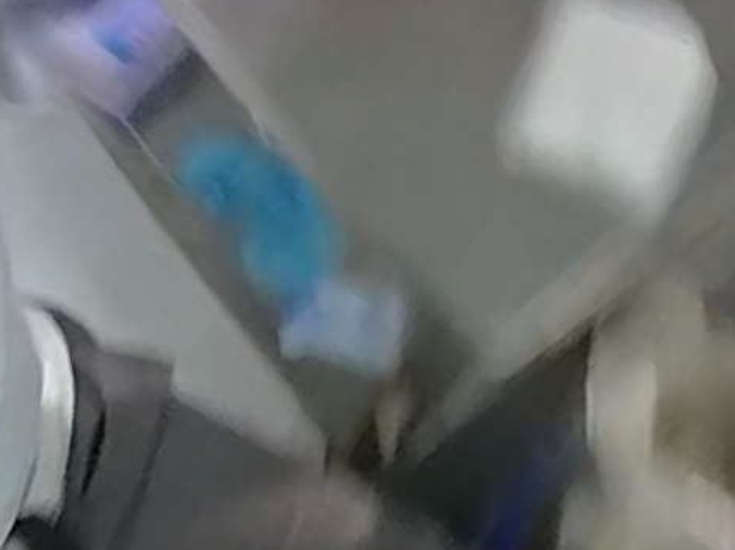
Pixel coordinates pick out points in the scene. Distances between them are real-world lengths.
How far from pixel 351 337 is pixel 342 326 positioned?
15 millimetres

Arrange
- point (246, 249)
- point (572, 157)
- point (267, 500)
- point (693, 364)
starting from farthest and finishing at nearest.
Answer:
point (246, 249) > point (693, 364) > point (267, 500) > point (572, 157)

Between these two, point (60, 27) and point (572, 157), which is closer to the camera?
point (572, 157)

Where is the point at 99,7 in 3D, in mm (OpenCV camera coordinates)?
(-302, -302, 1053)

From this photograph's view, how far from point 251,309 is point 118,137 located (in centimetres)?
24.5

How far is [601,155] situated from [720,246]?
0.432m

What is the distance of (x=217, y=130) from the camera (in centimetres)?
105.4

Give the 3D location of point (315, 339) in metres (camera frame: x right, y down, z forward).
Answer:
(-0.054, 0.067, 0.995)

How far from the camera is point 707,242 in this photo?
0.871 m

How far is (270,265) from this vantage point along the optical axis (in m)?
1.019

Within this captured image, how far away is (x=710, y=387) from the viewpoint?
36.60 inches

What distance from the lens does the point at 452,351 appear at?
979 mm

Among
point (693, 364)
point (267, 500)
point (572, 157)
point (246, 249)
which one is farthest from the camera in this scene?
point (246, 249)

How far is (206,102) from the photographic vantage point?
1.057m

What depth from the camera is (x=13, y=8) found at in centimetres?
105.2

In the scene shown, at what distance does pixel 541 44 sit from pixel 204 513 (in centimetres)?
39.1

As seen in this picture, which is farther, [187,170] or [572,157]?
[187,170]

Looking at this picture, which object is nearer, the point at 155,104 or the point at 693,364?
the point at 693,364

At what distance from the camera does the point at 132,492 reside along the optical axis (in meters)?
0.655

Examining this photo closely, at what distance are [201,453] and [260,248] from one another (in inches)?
15.20

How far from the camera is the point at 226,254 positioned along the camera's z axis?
3.359 ft

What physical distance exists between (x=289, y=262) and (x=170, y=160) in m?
0.177

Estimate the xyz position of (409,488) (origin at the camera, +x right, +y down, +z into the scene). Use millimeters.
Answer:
(41, 210, 954)
